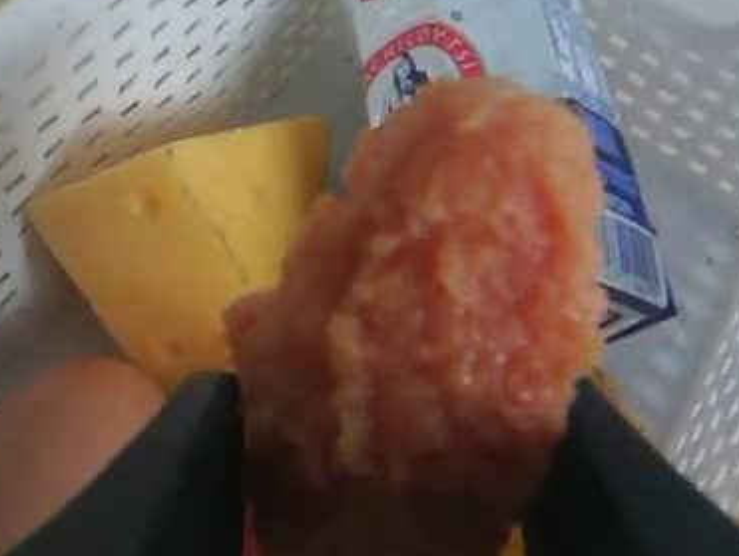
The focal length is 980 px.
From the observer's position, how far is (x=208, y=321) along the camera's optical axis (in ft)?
0.602

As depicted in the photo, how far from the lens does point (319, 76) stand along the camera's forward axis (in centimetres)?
26.1

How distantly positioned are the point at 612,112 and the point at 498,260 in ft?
0.379

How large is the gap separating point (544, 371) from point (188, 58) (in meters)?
0.129

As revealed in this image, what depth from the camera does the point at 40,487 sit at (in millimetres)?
168

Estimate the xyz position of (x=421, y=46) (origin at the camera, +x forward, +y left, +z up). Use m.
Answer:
(0.201, -0.011, 0.048)

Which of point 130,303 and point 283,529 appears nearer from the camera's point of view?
point 283,529

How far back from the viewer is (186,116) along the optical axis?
219 millimetres

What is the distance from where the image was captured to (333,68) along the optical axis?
0.263 metres

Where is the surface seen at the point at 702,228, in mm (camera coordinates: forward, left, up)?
(256, -87, 13)

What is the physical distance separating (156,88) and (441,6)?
0.062m

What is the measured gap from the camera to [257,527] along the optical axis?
116 millimetres

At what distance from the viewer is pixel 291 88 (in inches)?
10.10

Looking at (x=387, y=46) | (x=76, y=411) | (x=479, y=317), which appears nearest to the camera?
(x=479, y=317)

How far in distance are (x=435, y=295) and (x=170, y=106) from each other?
5.02 inches

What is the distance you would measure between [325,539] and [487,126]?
4.8 centimetres

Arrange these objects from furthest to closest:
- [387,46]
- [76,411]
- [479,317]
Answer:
[387,46]
[76,411]
[479,317]

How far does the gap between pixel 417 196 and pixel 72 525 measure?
43 millimetres

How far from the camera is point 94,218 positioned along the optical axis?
0.584ft

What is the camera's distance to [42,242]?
0.195 m

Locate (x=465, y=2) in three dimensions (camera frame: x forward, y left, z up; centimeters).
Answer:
(20.1, -2.0, 5.8)

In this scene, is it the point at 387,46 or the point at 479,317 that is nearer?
the point at 479,317
